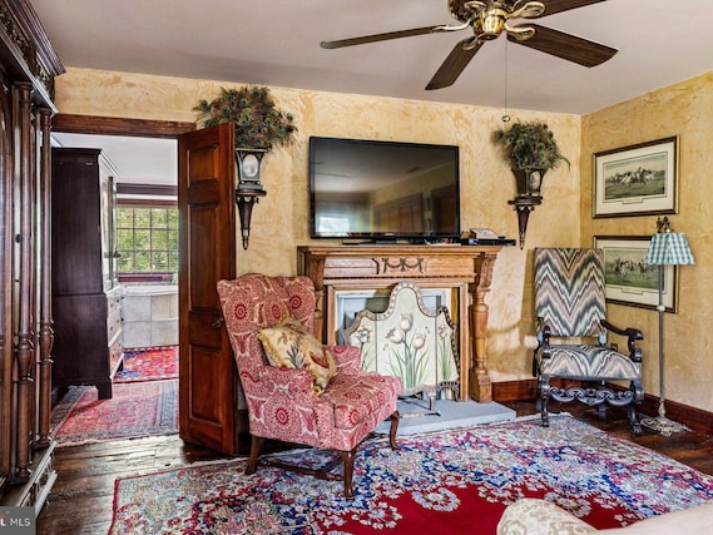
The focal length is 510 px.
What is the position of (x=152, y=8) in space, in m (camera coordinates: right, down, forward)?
(-1.04, -1.32, 2.59)

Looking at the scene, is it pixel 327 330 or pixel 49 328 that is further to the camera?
pixel 327 330

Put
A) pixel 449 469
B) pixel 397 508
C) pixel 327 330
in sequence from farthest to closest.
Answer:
pixel 327 330, pixel 449 469, pixel 397 508

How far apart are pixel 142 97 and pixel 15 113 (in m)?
1.34

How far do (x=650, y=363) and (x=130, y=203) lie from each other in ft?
24.1

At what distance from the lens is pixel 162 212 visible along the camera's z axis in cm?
835

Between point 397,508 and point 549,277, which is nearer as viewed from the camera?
point 397,508

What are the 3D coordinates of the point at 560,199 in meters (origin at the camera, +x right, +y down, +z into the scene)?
(1.88, -0.62, 4.73)

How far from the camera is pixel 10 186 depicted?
223 centimetres

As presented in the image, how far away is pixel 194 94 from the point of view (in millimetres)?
3692

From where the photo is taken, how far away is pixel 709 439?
140 inches

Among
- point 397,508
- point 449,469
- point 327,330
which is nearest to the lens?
point 397,508

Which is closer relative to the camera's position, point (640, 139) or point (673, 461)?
point (673, 461)

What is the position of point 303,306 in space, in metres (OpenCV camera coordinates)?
(-0.35, 0.26, 3.41)

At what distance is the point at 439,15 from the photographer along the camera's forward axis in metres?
2.69

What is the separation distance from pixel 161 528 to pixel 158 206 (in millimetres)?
6711

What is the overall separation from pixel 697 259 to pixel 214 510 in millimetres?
3613

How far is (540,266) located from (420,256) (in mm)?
1100

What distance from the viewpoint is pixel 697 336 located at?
375 cm

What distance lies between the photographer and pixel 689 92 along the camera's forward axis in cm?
376

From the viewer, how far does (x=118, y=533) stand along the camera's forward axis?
2321 millimetres

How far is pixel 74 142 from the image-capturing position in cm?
580

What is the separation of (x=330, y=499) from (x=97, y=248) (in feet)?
9.91
